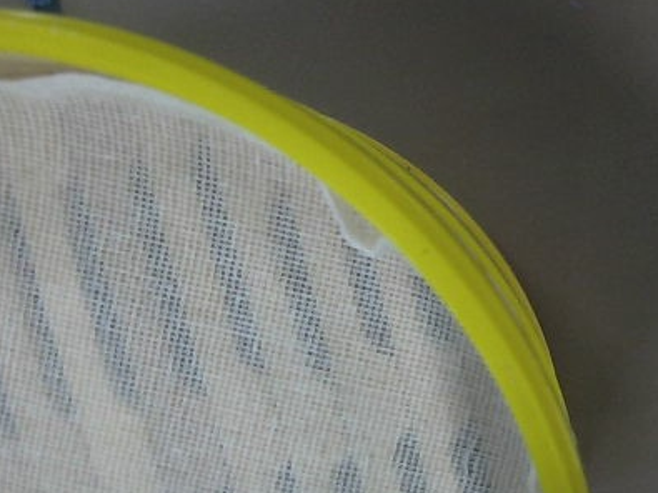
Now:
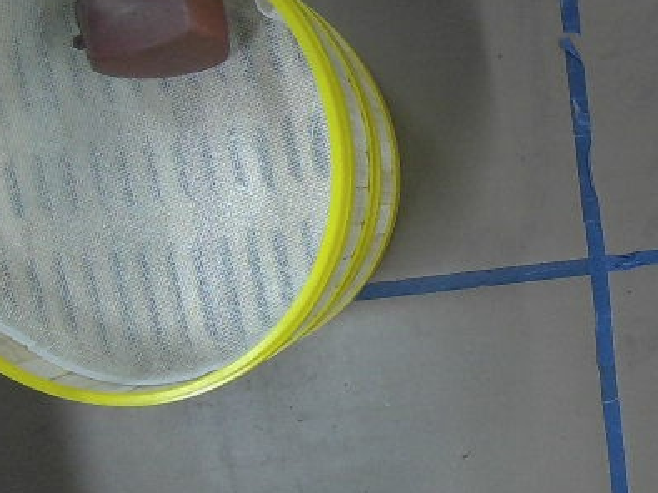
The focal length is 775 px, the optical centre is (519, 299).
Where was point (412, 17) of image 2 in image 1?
[570, 148]
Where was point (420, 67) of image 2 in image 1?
[589, 235]
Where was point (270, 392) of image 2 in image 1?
out of view
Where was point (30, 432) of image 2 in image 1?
out of view
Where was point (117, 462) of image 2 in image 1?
out of view
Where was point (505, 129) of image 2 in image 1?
out of view
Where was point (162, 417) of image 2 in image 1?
out of view
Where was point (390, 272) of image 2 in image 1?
out of view
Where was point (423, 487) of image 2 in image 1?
out of view
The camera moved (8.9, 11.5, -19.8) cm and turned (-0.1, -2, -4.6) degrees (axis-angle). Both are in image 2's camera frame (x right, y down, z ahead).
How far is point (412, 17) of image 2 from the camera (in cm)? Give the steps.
In image 1: (570, 148)
Lens distortion: small
With the camera's turn undone = (570, 148) rotated by (0.1, 2, 4.6) degrees = (609, 152)
Parallax in x = 609 - 412 = 197 px
Pixels from centre = 609 - 519 = 90 px
Depth = (focal length · move right - pixels from centre · move ahead) / parallax = (775 · 8.9 - 90 · (-19.8)) / 197 = (6897.5 - (-1782)) / 197 = 8679.5 / 197 = 44.1 cm
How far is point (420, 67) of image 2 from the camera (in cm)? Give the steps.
In image 1: (589, 235)
Lens distortion: small
With the camera's turn undone = (589, 235) rotated by (0.1, 2, 4.6) degrees = (621, 240)
Parallax in x = 621 - 420 = 201 px
Pixels from centre = 621 - 519 = 102 px
Depth = (focal length · move right - pixels from centre · move ahead) / parallax = (775 · 8.9 - 102 · (-19.8)) / 201 = (6897.5 - (-2019.6)) / 201 = 8917.1 / 201 = 44.4 cm
